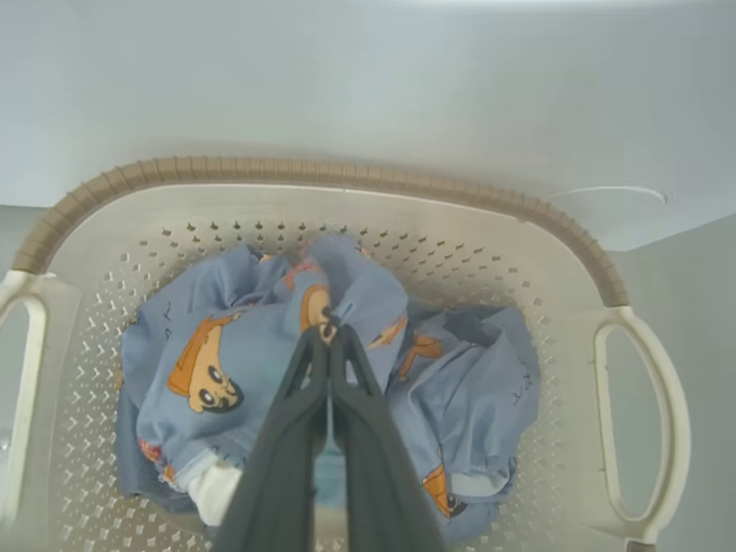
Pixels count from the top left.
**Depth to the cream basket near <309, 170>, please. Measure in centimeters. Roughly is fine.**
About 19 cm

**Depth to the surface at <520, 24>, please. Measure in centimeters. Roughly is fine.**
About 12 cm

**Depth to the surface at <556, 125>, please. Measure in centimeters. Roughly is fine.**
About 17 cm

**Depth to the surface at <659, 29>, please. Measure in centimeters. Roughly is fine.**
About 12 cm

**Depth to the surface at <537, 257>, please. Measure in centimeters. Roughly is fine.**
About 23 cm

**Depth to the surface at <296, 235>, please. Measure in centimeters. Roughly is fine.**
About 23 cm

